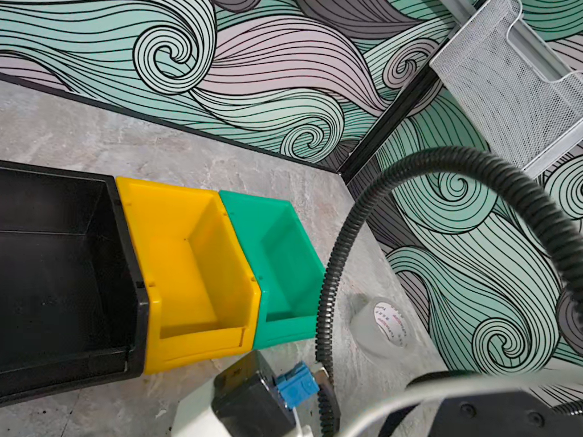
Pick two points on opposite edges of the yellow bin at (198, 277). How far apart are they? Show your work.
Physical size ≈ 18.3 cm
Opposite edges: (181, 187), (206, 359)
Size in the image = √((206 - 181)² + (359 - 187)²) = 174 px
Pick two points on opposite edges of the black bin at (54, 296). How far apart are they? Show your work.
Physical size ≈ 18.2 cm
Opposite edges: (42, 167), (58, 391)
Size in the image = √((58 - 42)² + (391 - 167)²) = 225 px
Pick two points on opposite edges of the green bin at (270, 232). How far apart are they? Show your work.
Physical size ≈ 18.5 cm
Opposite edges: (264, 197), (296, 340)
Size in the image = √((296 - 264)² + (340 - 197)²) = 147 px
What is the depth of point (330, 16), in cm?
63.8
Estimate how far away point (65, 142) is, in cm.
47.7
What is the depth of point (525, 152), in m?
0.62
